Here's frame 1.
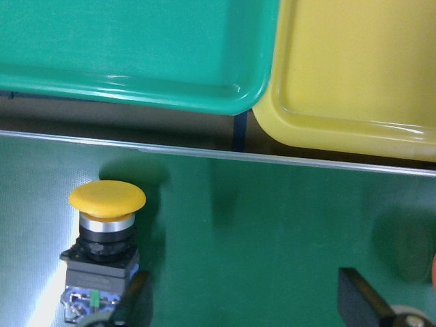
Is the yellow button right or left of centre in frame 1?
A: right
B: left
B: left
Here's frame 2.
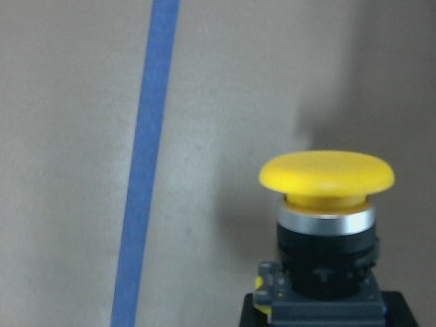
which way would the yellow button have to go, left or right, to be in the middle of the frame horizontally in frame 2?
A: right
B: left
B: left
